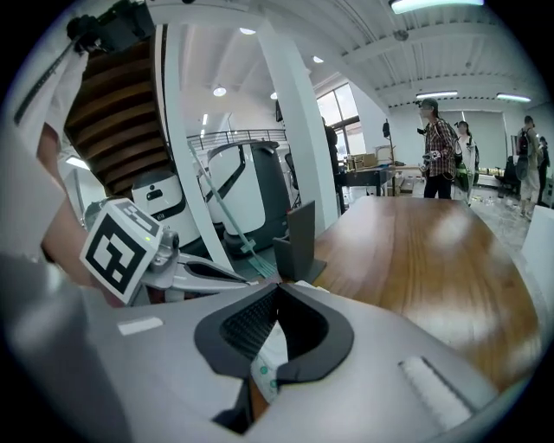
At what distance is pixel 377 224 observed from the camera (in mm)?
391

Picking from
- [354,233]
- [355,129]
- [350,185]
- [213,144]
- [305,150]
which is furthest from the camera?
[213,144]

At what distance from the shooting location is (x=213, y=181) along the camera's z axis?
3.541 feet

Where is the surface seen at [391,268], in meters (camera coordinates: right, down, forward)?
(0.239, 0.103, 0.215)

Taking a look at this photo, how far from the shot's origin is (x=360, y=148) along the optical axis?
4812 millimetres

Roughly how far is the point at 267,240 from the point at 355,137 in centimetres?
638.5

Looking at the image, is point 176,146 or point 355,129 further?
point 355,129

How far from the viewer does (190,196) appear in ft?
2.181

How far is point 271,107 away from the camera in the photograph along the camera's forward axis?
18.407 feet

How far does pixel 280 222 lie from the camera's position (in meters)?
1.271

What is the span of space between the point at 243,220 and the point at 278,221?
33.3 centimetres

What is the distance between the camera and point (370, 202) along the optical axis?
0.603 meters

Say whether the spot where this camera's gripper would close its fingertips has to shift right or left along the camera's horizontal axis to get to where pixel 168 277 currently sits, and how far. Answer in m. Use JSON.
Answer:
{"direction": "left", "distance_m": 0.098}

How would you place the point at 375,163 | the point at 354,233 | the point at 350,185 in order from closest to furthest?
the point at 354,233, the point at 350,185, the point at 375,163

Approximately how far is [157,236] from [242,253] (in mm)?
1153

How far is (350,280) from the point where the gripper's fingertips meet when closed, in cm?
20.5

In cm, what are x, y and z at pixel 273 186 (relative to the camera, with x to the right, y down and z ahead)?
(-4.8, -31.4, 119.9)

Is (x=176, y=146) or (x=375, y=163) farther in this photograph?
(x=375, y=163)

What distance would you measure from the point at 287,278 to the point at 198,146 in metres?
6.974

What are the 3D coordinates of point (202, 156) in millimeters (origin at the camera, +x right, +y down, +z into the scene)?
(-3407, -2895, 5103)

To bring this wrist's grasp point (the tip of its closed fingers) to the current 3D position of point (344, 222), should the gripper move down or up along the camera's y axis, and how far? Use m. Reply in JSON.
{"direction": "up", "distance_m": 0.042}

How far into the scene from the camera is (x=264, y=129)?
595.1 centimetres

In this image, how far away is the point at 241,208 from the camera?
1.109m

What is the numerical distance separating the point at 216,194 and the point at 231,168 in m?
0.392

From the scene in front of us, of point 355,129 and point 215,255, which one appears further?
point 355,129

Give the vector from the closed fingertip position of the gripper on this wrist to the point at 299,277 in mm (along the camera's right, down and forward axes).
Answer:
(54, 73, 164)

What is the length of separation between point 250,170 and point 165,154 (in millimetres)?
1729
